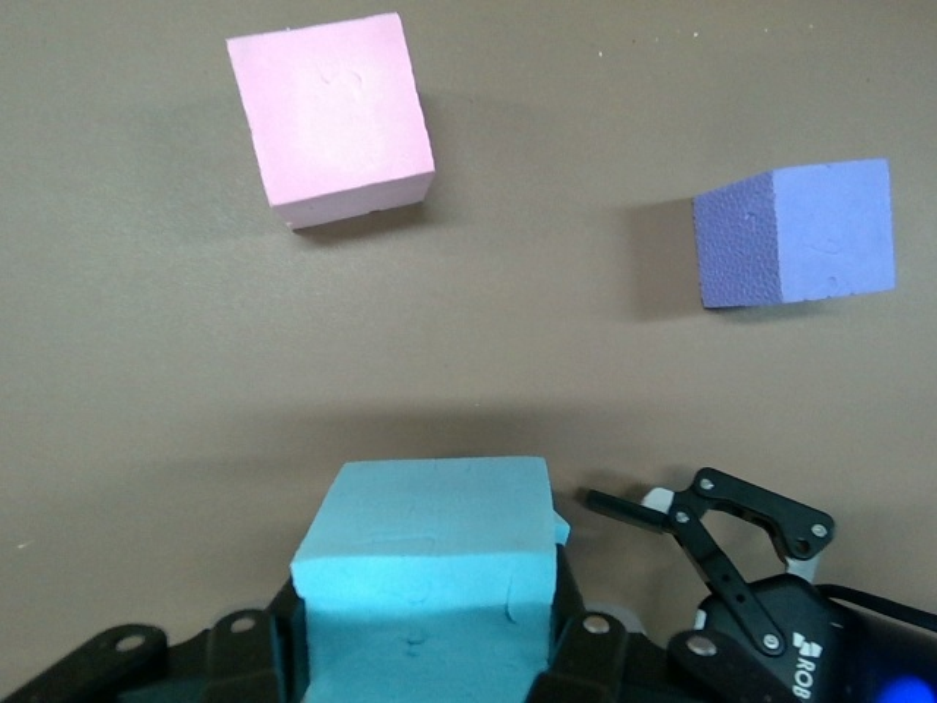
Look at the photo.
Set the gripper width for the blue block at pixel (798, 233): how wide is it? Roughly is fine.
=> 0.06 metres or so.
